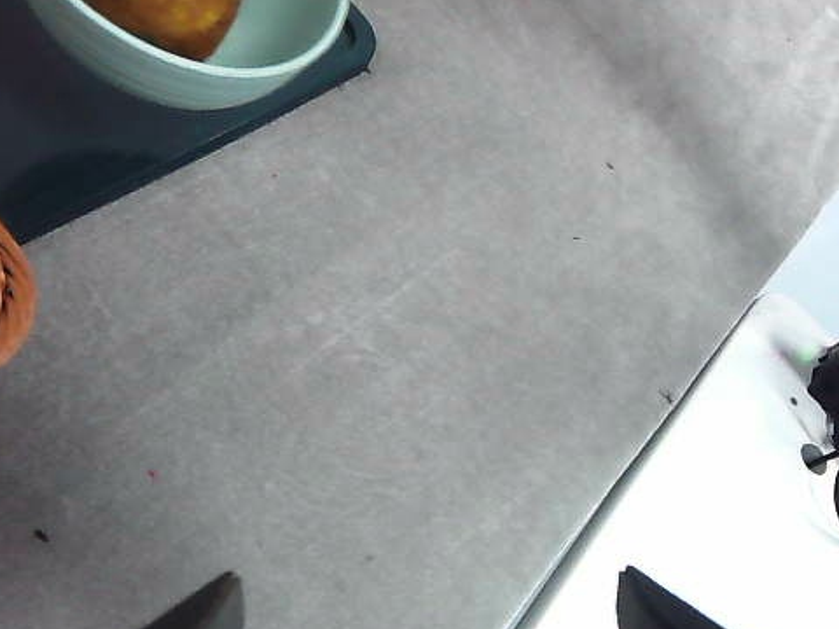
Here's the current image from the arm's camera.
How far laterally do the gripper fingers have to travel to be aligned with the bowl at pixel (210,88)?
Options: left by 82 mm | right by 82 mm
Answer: left by 82 mm
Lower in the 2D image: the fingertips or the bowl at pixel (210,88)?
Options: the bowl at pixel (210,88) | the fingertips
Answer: the fingertips
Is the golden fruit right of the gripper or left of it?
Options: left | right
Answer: left
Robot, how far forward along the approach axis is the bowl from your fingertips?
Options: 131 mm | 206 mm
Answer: 206 mm
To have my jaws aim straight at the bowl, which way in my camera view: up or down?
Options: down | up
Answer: up
